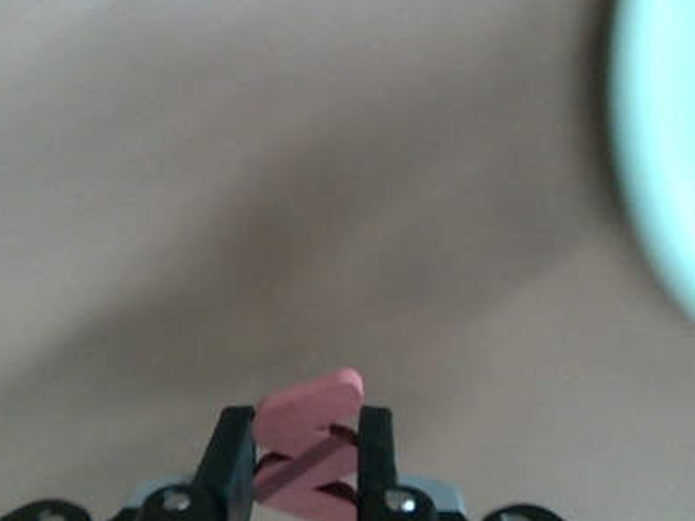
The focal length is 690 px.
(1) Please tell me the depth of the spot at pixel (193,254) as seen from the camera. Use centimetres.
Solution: Its depth is about 20.0cm.
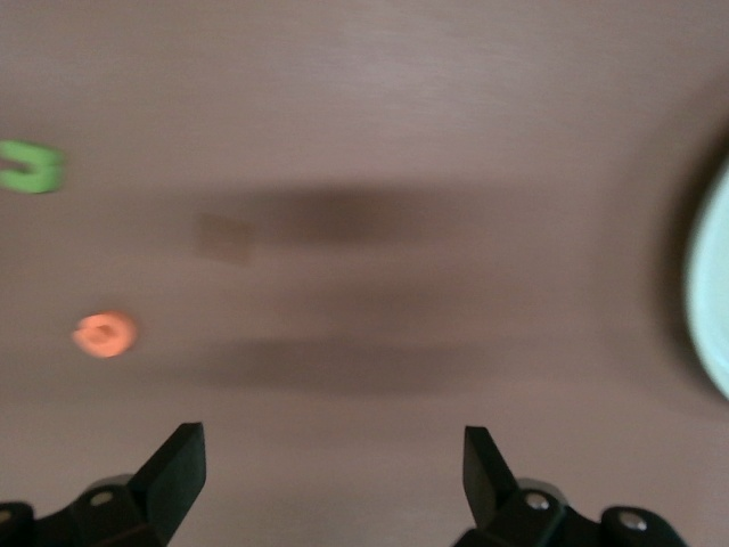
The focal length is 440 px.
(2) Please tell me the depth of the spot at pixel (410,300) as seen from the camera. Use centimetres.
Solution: Its depth is about 23.6cm.
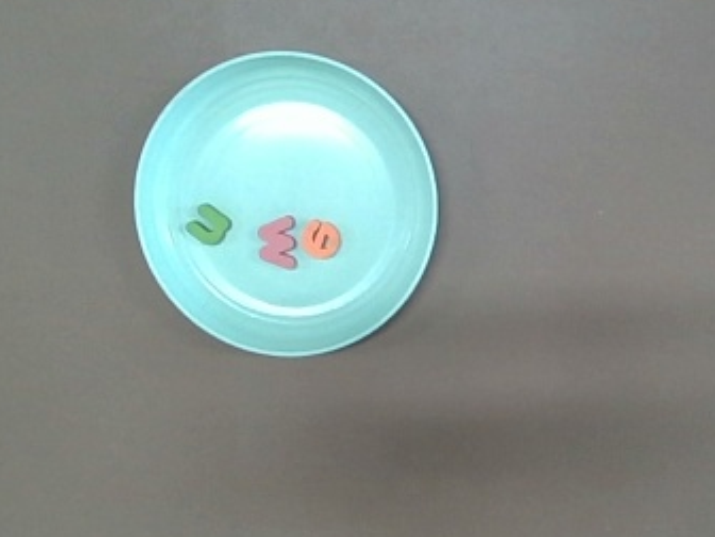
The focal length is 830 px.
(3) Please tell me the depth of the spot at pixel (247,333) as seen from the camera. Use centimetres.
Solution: Its depth is about 56.5cm.
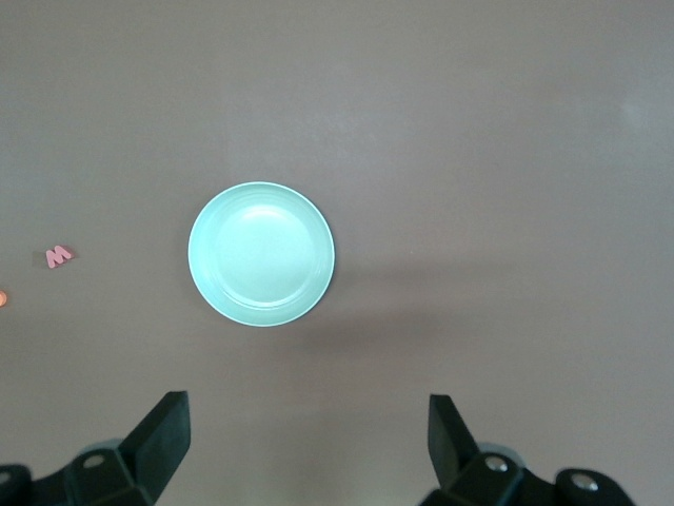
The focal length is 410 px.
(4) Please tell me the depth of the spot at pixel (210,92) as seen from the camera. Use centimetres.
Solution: Its depth is about 54.7cm.
